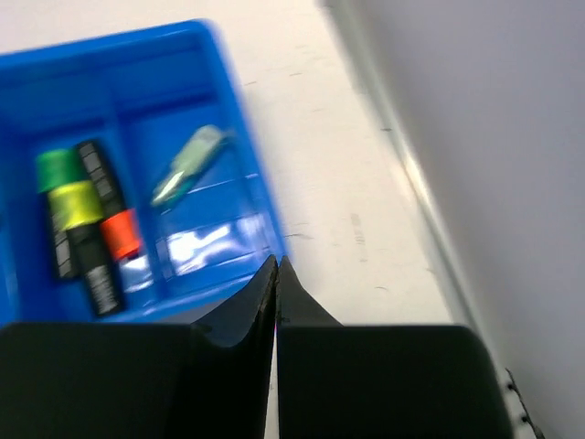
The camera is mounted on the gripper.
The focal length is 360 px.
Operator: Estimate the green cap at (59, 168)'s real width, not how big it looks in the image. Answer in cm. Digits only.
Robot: 3.4
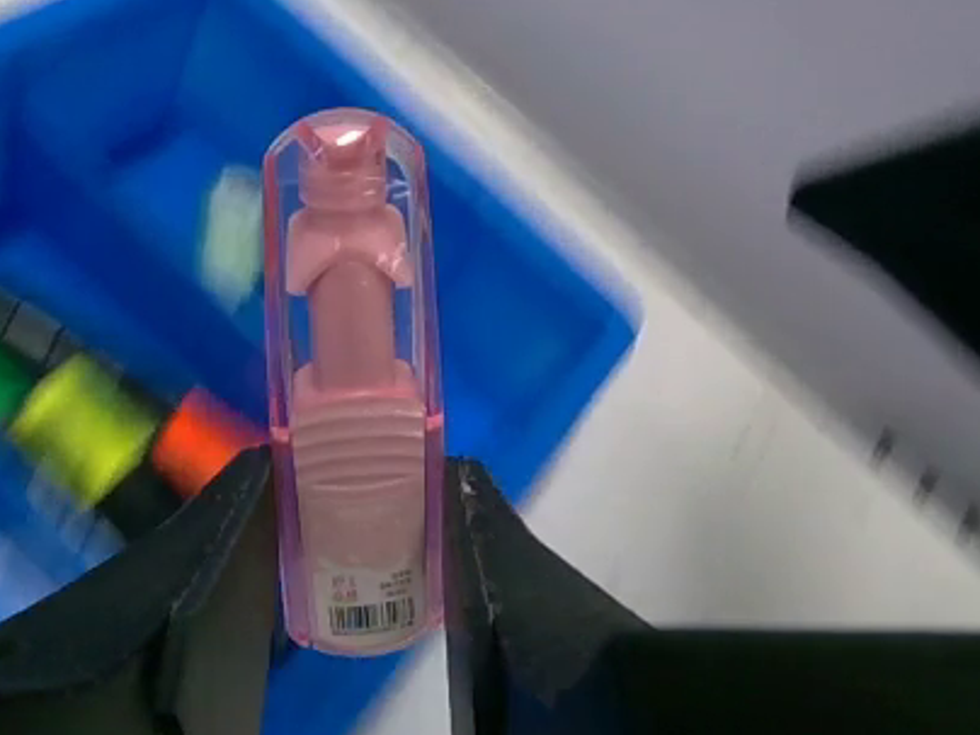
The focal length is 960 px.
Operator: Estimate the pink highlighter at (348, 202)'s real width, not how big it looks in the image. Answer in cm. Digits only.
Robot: 2.4
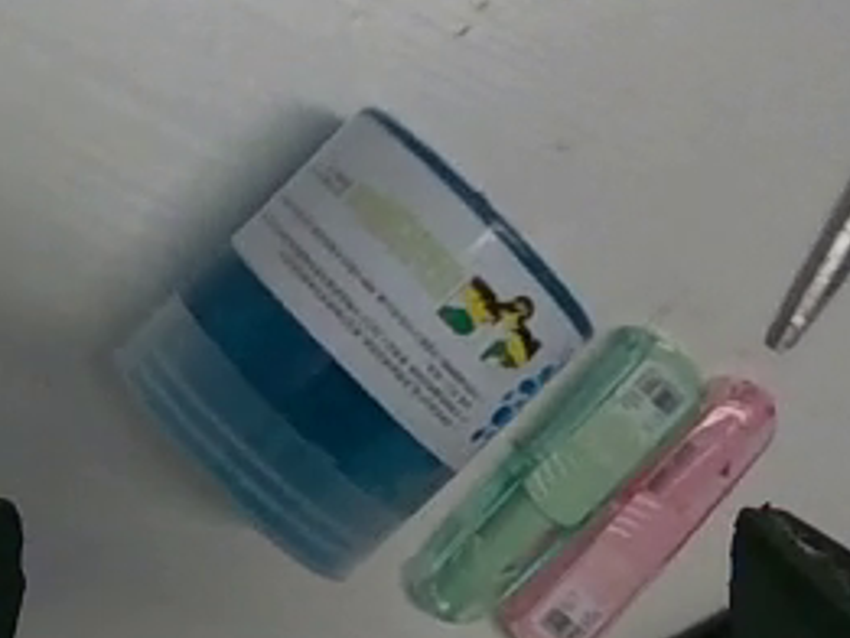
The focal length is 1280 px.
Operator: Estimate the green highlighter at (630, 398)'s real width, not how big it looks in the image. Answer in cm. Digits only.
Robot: 2.5
